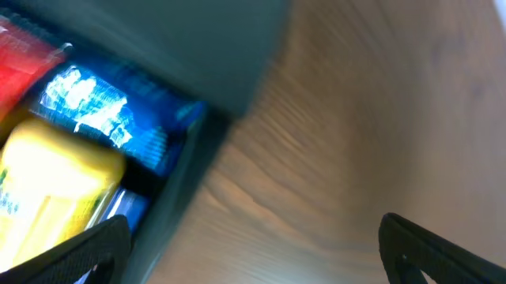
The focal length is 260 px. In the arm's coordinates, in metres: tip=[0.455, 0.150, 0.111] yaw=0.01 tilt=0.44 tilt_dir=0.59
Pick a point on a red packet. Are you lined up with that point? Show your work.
Red packet: at (28, 55)
Spot straight below the gripper: (197, 158)
Gap right in the image: about -0.076 m
Gap up in the image: about 0.066 m
Image right, in the arm's axes = (cos(yaw), sin(yaw)) = (cos(0.01), sin(0.01)) = (1.000, 0.010)
Image up, in the arm's axes = (-sin(yaw), cos(yaw)) = (-0.010, 1.000)
Move = gap right * image right + gap up * image up = -0.076 * (1.000, 0.010) + 0.066 * (-0.010, 1.000) = (-0.077, 0.065) m
New position = tip + move = (0.455, 0.150) + (-0.077, 0.065) = (0.378, 0.215) m
Length of the move = sqrt((-0.077)^2 + 0.065^2) = 0.101 m
Lined up (within 0.02 m)? 0.101 >= 0.02, so no
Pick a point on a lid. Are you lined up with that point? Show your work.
Lid: at (199, 42)
Spot straight below the gripper: (197, 158)
Gap right in the image: about 0.004 m
Gap up in the image: about 0.086 m
Image right, in the arm's axes = (cos(yaw), sin(yaw)) = (cos(0.01), sin(0.01)) = (1.000, 0.010)
Image up, in the arm's axes = (-sin(yaw), cos(yaw)) = (-0.010, 1.000)
Move = gap right * image right + gap up * image up = 0.004 * (1.000, 0.010) + 0.086 * (-0.010, 1.000) = (0.003, 0.086) m
New position = tip + move = (0.455, 0.150) + (0.003, 0.086) = (0.458, 0.236) m
Length of the move = sqrt(0.003^2 + 0.086^2) = 0.086 m
Lined up (within 0.02 m)? 0.086 >= 0.02, so no
